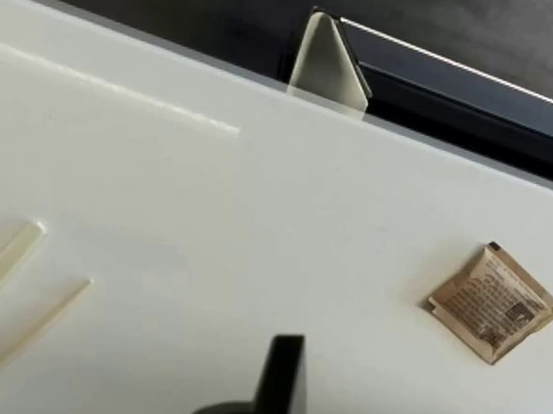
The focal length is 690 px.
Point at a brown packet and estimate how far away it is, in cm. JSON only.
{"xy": [494, 303], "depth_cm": 37.0}
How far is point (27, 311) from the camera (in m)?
0.354
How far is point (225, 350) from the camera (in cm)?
37.1
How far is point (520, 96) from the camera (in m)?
0.388
